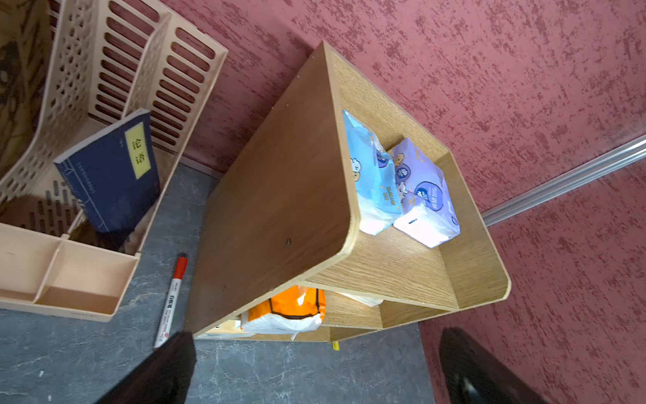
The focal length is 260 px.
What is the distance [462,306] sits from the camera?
0.410m

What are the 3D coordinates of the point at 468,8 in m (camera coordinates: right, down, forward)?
(0.219, -0.274, 0.389)

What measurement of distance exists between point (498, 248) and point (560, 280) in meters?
0.161

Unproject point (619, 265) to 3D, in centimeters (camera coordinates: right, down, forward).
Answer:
(68.9, 13.7, 62.0)

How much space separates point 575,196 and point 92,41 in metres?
1.101

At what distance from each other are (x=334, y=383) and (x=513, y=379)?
1.981ft

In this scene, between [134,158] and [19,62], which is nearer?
[19,62]

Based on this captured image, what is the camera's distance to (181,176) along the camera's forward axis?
54.9 cm

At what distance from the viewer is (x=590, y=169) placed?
69.1 cm

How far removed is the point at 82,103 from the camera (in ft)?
1.378

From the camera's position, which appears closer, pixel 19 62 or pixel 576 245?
pixel 19 62

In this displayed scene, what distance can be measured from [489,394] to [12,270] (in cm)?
49.6

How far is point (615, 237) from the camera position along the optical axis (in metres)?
0.637

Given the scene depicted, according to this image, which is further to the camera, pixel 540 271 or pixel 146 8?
pixel 540 271

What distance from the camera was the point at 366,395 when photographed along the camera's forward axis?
2.036 feet

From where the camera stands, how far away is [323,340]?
23.33 inches

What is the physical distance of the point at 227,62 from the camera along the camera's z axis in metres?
0.437

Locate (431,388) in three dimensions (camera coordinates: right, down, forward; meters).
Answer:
(0.319, 0.512, 0.783)

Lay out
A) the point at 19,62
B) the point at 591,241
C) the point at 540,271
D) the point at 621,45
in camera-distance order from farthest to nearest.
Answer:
1. the point at 540,271
2. the point at 591,241
3. the point at 621,45
4. the point at 19,62

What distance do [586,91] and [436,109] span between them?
0.950 feet

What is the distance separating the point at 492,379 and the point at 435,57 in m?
0.491

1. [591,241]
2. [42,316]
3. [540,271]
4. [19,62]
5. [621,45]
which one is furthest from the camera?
[540,271]

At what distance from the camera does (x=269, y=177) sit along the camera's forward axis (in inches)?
12.86
